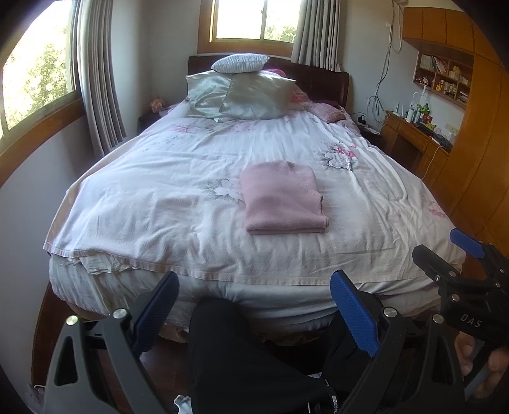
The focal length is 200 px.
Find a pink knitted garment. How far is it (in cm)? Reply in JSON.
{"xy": [283, 199], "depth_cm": 51.0}
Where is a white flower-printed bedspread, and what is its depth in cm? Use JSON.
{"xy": [153, 203], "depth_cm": 47.9}
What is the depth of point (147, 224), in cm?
44.2
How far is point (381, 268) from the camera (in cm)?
46.9
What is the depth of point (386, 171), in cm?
78.4
